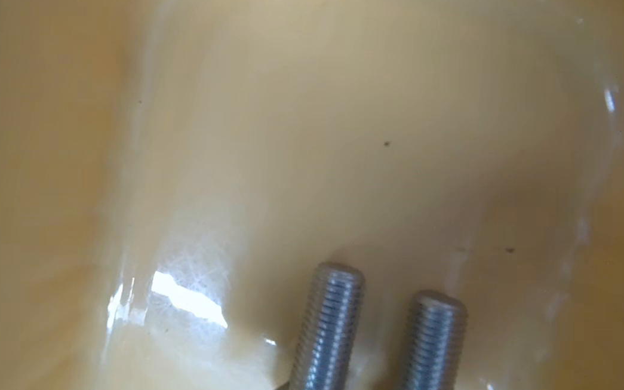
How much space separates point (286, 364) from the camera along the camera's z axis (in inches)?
5.20

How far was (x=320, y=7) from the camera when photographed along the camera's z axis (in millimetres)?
118

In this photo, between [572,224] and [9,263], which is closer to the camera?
[9,263]

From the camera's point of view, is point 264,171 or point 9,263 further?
point 264,171

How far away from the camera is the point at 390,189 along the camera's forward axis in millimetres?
125

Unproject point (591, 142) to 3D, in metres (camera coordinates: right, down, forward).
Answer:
(0.075, -0.013, 0.124)

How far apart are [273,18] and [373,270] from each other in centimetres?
7.7

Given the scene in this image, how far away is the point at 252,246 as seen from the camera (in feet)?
0.41

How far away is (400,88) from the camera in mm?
121

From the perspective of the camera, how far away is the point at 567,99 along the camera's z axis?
0.12 metres

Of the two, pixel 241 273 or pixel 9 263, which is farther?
pixel 241 273

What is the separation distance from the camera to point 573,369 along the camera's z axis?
0.12 m

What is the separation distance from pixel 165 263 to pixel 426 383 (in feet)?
0.28

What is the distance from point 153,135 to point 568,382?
13.7 centimetres

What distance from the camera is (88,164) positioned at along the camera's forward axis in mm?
107

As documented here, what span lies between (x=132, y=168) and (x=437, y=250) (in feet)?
0.32

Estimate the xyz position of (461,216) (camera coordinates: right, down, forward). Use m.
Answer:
(0.043, 0.006, 0.127)

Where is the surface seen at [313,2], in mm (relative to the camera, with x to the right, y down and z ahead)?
(0, -51, 117)

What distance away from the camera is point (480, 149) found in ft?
0.41
